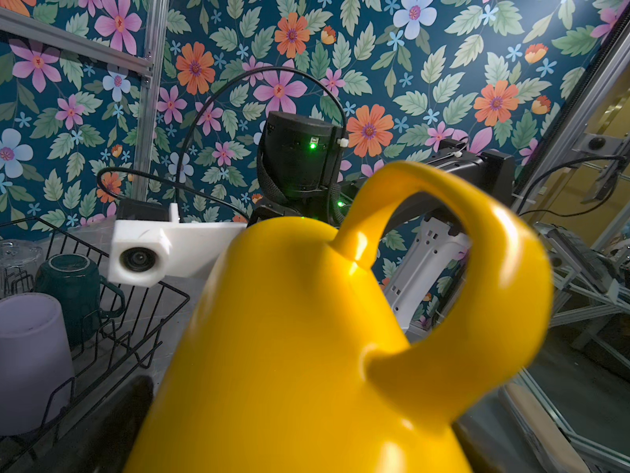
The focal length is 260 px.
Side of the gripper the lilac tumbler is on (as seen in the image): left
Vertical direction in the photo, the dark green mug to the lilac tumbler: down.
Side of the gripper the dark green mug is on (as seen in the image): left
